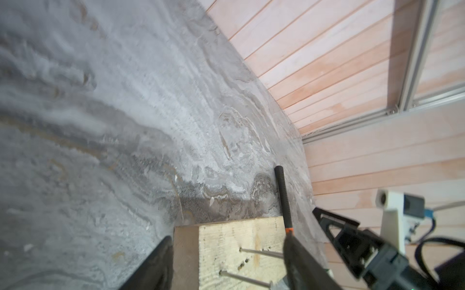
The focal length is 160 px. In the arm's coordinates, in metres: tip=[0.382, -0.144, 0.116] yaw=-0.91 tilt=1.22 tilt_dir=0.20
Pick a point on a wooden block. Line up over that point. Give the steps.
Wooden block: at (207, 244)
Going straight down, the gripper lands at: (150, 243)
Gap right in the picture ≈ 0.034 m
Gap up in the picture ≈ -0.001 m
Picture right, in the arm's axes = (cos(yaw), sin(yaw)) = (cos(-0.91), sin(-0.91)) = (0.614, -0.790)
Picture up, in the arm's axes = (-sin(yaw), cos(yaw)) = (0.790, 0.614)
Move = gap right × picture right + gap up × picture up = 0.034 × (0.614, -0.790) + (-0.001) × (0.790, 0.614) = (0.020, -0.027) m
Goal = tip + move = (0.382, -0.144) + (0.020, -0.027) = (0.402, -0.171) m
Distance to move = √(0.020² + (-0.027)²) = 0.034 m
Already lined up (within 0.02 m)? 0.034 ≥ 0.02, so no
